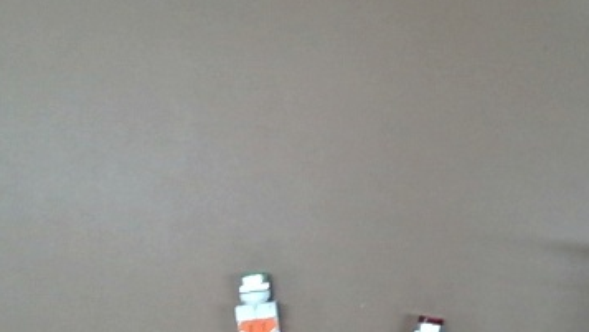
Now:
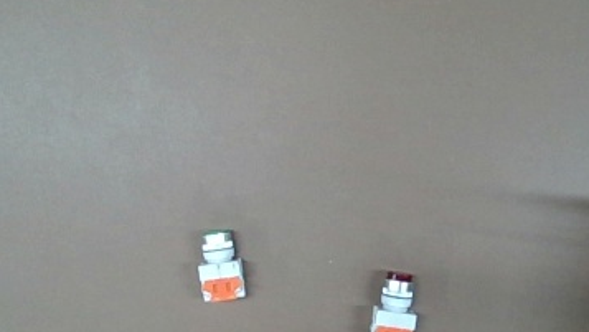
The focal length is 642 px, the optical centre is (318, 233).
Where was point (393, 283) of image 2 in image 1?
[425, 326]
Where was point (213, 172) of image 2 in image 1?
[252, 218]
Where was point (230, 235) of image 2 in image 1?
[266, 277]
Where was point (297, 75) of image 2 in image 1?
[333, 127]
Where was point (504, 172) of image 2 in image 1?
[531, 221]
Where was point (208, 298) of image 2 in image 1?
out of view
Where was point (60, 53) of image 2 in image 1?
[111, 105]
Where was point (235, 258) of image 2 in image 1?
[271, 300]
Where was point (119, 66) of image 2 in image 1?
[166, 118]
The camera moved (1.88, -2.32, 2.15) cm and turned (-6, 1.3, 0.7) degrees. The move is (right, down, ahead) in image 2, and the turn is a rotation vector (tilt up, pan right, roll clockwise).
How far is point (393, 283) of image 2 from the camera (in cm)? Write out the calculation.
Match in image 1: (425, 326)
Lens distortion: small
Without the rotation = (425, 326) rotated by (6, -1.3, -0.7) degrees = (410, 257)
Disparity in y = 257 − 283 = -26 px
Pixels from centre = 257 − 233 = 24 px
Depth = (focal length × move down − pixels from centre × move ahead) / disparity = (642 × (-2.32) − 24 × 2.15) / (-26) = (-1489.44 − 51.6) / (-26) = -1541.04 / (-26) = 59.3 cm
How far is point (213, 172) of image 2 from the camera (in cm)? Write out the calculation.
Match in image 1: (252, 218)
Lens distortion: small
Without the rotation = (252, 218) rotated by (6, -1.3, -0.7) degrees = (236, 151)
Disparity in x = 236 − 213 = 23 px
Pixels from centre = 236 − 318 = -82 px
Depth = (focal length × move right − pixels from centre × move ahead) / disparity = (642 × 1.88 − (-82) × 2.15) / 23 = (1206.96 − (-176.3)) / 23 = 1383.26 / 23 = 60.1 cm
